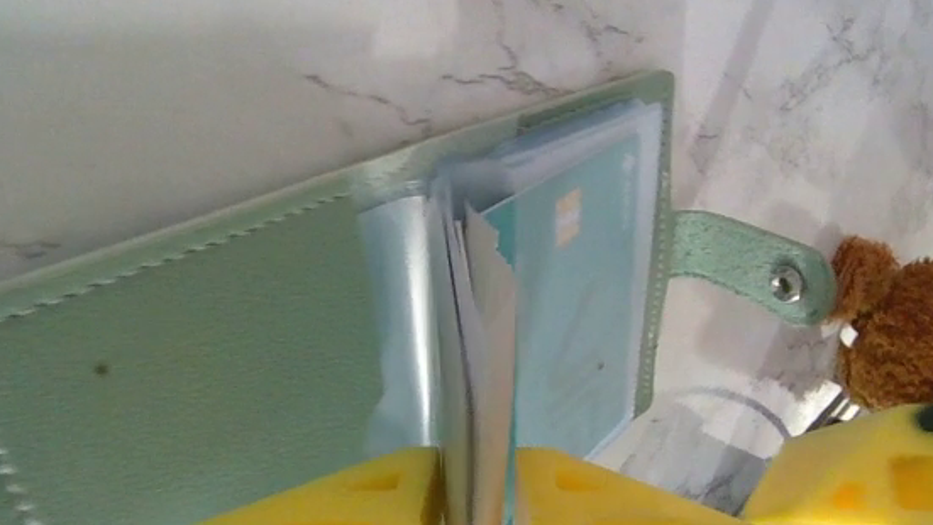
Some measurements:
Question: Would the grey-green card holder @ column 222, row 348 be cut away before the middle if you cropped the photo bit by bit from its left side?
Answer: yes

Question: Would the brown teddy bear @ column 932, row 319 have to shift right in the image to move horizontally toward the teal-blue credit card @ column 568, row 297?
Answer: no

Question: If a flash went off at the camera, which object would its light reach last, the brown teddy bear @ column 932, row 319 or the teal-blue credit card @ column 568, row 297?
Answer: the brown teddy bear

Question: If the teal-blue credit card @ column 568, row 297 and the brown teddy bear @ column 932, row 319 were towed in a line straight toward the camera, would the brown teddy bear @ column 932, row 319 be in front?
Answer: no

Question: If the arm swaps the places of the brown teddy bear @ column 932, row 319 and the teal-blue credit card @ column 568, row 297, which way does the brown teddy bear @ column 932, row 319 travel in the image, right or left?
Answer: left

